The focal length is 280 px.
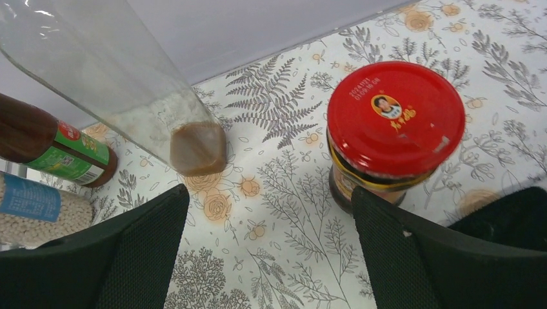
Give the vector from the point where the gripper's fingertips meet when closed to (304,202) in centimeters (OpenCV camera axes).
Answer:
(3.0, 2.4, 11.5)

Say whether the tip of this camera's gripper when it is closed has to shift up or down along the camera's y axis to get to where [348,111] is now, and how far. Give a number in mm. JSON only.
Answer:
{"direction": "up", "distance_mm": 42}

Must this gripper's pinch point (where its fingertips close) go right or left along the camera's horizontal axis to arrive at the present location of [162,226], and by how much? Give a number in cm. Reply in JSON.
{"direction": "left", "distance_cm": 4.4}

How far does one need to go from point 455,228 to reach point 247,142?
0.662 feet

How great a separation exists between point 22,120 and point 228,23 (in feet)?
0.74

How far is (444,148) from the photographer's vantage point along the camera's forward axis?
125mm

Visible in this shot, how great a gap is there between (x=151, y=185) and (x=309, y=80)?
0.21 meters

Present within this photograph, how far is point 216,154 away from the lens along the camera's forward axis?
27.3 cm

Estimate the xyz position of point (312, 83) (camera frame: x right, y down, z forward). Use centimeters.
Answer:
(4.3, -8.4, 31.3)

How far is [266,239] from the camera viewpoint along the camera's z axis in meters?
0.26

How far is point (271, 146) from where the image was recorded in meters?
0.29

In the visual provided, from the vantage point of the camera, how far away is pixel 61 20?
12.8cm

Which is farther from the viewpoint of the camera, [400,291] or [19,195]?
[19,195]

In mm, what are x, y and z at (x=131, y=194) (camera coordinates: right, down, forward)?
(-159, 41, 305)

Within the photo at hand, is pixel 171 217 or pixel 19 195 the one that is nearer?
pixel 171 217

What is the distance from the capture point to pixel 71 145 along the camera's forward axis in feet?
0.87

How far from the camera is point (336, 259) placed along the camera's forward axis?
0.789ft

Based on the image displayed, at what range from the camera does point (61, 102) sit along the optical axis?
0.36m

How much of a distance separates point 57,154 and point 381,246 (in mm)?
285

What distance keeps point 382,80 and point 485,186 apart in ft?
0.56

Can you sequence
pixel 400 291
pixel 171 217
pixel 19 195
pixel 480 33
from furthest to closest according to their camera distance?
pixel 480 33 > pixel 19 195 > pixel 171 217 > pixel 400 291

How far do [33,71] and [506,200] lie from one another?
0.30 metres

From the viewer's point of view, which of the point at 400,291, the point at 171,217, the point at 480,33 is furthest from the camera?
the point at 480,33

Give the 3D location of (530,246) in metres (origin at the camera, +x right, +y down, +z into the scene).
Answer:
(0.149, 0.052, 0.160)

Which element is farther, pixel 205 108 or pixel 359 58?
pixel 359 58

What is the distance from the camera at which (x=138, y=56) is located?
17.1 cm

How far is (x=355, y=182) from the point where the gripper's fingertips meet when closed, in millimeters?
55
